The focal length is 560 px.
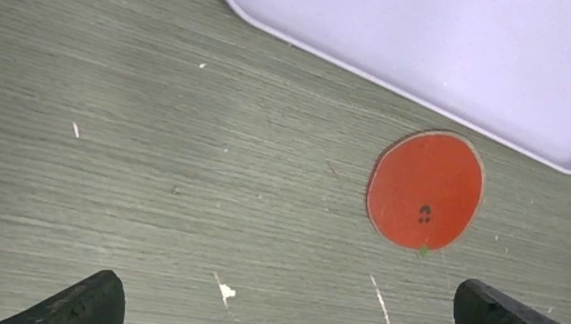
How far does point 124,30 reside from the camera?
0.896 ft

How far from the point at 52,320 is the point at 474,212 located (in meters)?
0.322

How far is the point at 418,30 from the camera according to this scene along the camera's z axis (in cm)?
32.9

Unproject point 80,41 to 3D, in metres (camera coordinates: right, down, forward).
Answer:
(-0.095, -0.055, 0.267)

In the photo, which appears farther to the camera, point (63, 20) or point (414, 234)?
point (414, 234)

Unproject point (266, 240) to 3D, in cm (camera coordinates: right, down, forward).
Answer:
(-1.1, 4.6, 32.3)

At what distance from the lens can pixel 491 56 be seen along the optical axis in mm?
352

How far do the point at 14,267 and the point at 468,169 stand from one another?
0.904ft

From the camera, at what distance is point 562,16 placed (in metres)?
0.365

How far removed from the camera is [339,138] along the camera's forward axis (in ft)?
1.071

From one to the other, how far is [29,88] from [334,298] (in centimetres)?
21.1

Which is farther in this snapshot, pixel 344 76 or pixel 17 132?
pixel 344 76

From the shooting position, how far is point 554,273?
0.418 m

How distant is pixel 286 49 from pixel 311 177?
0.239ft

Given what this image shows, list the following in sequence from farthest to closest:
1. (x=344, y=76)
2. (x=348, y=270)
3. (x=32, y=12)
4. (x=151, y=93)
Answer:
(x=348, y=270)
(x=344, y=76)
(x=151, y=93)
(x=32, y=12)

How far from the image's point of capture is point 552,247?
412 millimetres

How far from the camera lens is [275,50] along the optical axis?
302 mm

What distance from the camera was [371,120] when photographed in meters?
0.332

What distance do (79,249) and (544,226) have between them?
0.320 m

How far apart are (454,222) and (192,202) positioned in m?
0.179

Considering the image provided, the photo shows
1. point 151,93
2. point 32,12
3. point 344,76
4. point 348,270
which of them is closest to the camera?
point 32,12

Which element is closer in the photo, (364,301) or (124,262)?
(124,262)

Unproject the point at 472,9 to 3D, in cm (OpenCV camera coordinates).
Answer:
(11.1, -9.0, 34.0)
